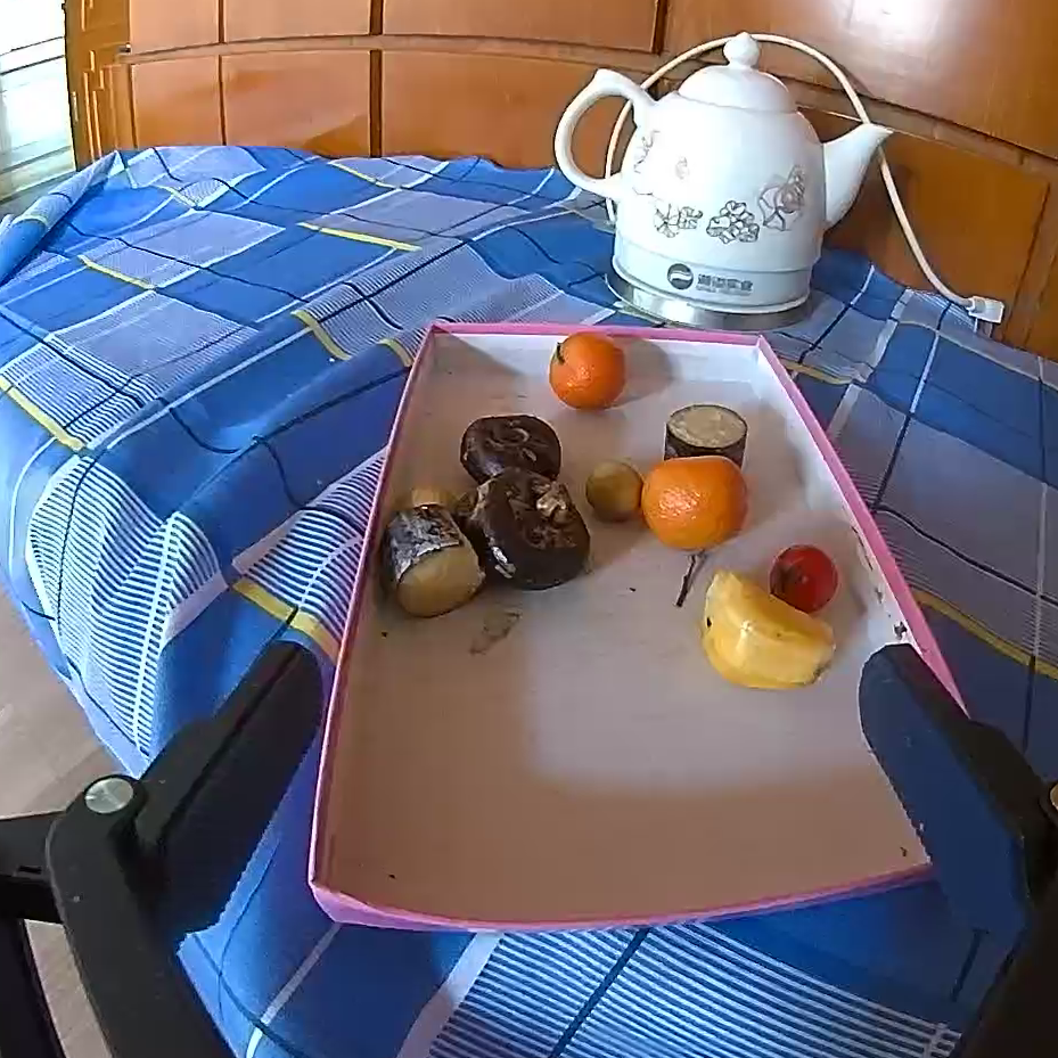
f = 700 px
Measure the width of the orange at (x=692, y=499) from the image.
40 mm.
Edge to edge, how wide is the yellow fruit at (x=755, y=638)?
30 mm.
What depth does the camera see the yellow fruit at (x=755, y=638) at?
210 mm.
